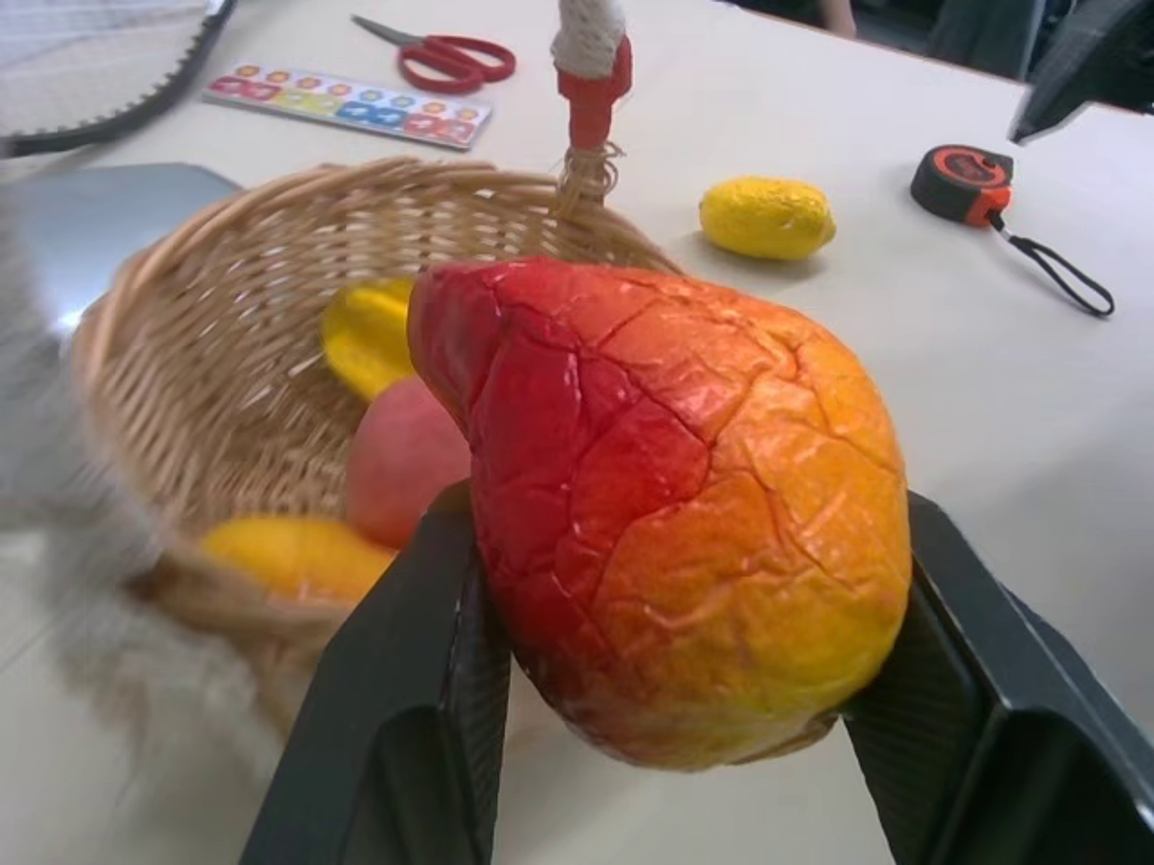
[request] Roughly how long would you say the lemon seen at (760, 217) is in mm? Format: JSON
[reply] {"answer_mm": 74}
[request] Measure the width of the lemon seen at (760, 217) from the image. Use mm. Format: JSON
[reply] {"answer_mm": 44}
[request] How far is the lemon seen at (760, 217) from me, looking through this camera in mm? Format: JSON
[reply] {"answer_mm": 402}
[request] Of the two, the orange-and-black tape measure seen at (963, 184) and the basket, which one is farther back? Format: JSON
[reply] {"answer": "orange-and-black tape measure"}
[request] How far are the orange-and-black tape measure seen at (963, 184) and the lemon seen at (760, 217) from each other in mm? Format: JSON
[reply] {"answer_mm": 171}
